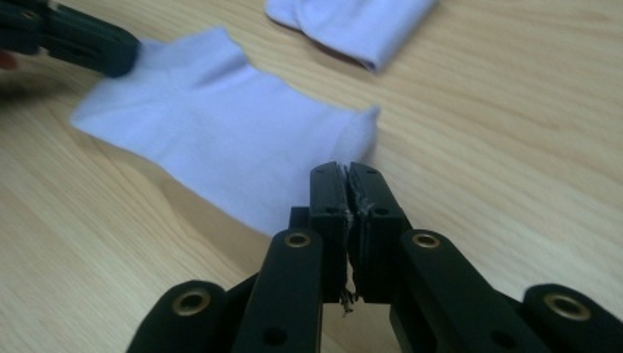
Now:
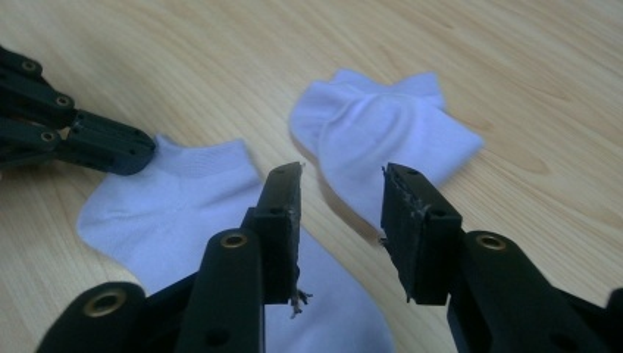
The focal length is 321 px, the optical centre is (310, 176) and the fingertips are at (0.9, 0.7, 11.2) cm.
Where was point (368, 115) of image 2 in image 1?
out of view
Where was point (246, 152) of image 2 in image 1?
[228, 36]
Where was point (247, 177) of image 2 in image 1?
[233, 53]
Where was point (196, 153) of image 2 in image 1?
[179, 44]
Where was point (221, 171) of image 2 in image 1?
[207, 53]
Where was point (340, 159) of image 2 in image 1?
[320, 19]
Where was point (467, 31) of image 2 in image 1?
out of view
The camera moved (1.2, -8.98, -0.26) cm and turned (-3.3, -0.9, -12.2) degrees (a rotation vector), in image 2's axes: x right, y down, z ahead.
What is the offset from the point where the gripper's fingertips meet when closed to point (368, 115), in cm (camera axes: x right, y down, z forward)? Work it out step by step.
Same point in image 1: out of view, so can't triangulate
Estimated depth ≈ 19.6 cm
Right of the camera = (x − centre x) × depth / focal length = (368 − 310) × 19.6 / 321 = 3.5 cm
Down from the camera = (y − centre y) × depth / focal length = (115 − 176) × 19.6 / 321 = -3.7 cm
From the fingertips = (right, down, depth) − fingertips = (3.5, -3.7, 19.6) − (0.9, 0.7, 11.2) = (2.6, -4.4, 8.4) cm
Is that point where the fingertips would close? no
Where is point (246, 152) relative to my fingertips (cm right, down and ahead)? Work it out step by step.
Same point in image 1: (228, 36)
Lens distortion: small
With the camera's turn undone = (228, 36) rotated by (3.3, 0.9, 12.2) degrees = (265, 0)
Parallax in y = 0 − 152 = -152 px
Pixels from centre = 0 − 176 = -176 px
Depth = (focal length × move down − pixels from centre × move ahead) / parallax = (321 × (-8.98) − (-176) × (-0.26)) / (-152) = (-2882.58 − 45.76) / (-152) = -2928.34 / (-152) = 19.3 cm
Right of the camera = (x − centre x) × depth / focal length = (246 − 310) × 19.3 / 321 = -3.8 cm
Down from the camera = (y − centre y) × depth / focal length = (152 − 176) × 19.3 / 321 = -1.4 cm
From the fingertips = (right, down, depth) − fingertips = (-3.8, -1.4, 19.3) − (0.9, 0.7, 11.2) = (-4.7, -2.1, 8.1) cm
Is that point where the fingertips would close? no
